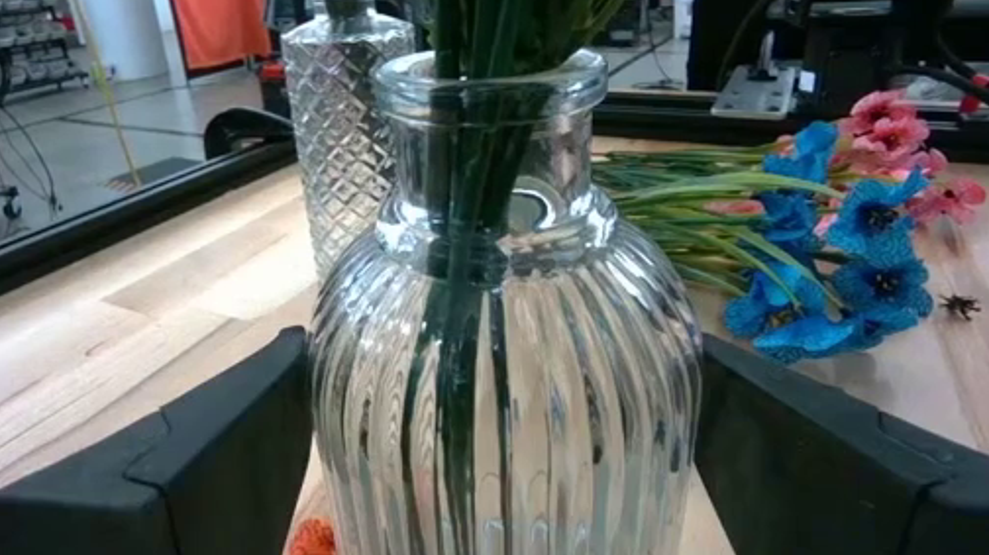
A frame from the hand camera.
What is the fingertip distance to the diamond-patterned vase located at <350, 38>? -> 16.7 cm from the fingertips.
